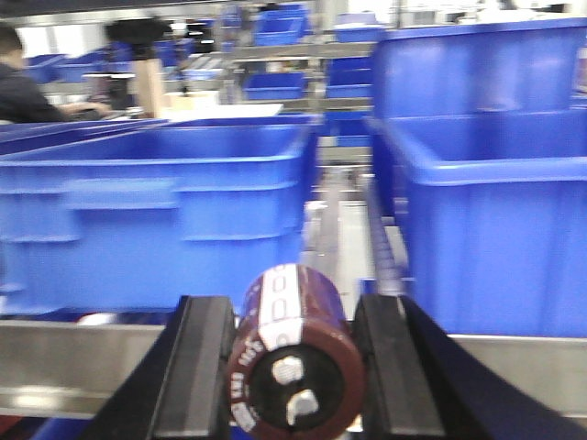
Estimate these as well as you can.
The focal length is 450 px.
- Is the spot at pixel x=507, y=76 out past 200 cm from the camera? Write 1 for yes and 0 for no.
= 0
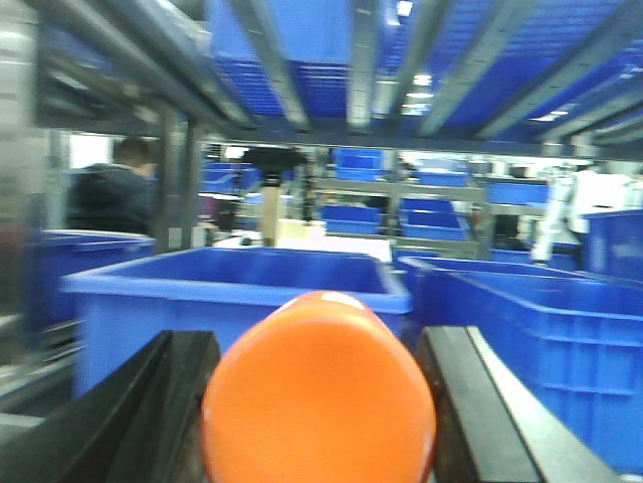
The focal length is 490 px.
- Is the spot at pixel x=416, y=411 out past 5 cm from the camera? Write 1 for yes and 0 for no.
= 1
